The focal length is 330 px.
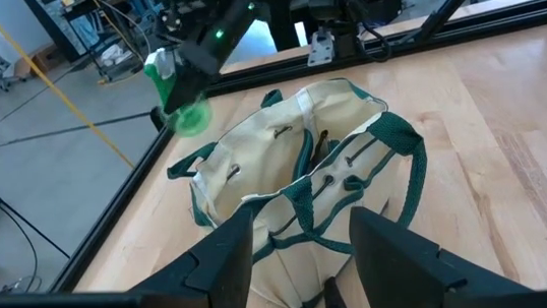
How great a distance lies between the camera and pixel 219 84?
0.774 metres

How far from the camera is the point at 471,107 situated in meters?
0.463

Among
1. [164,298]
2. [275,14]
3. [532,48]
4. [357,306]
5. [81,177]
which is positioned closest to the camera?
[164,298]

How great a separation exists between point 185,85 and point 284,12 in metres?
0.625

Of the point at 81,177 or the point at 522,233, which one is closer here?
the point at 522,233

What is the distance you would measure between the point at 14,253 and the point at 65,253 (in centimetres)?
47.5

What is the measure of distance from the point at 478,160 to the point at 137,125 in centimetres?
302.3

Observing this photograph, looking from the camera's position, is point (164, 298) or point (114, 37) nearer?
point (164, 298)

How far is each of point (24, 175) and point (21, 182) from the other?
0.380 feet

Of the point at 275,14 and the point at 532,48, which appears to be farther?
the point at 275,14

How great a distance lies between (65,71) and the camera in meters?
5.289

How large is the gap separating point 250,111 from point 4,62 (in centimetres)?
660.0

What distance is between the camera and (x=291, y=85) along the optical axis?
2.248ft

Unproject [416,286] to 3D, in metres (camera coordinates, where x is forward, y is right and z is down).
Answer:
(0.067, 0.029, 0.027)

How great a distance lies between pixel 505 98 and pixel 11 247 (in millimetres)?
2684

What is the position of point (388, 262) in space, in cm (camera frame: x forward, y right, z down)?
(7.9, 2.8, 2.6)

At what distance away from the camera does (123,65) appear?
14.546 ft

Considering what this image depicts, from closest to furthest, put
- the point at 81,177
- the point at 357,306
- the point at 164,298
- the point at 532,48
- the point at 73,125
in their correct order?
the point at 164,298 < the point at 357,306 < the point at 532,48 < the point at 81,177 < the point at 73,125

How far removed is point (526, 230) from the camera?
30.3cm

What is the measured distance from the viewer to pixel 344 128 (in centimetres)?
30.6

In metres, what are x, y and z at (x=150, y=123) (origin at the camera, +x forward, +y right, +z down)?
(2.958, -1.108, -0.275)

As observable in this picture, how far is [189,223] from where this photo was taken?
452mm

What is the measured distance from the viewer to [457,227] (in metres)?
0.326
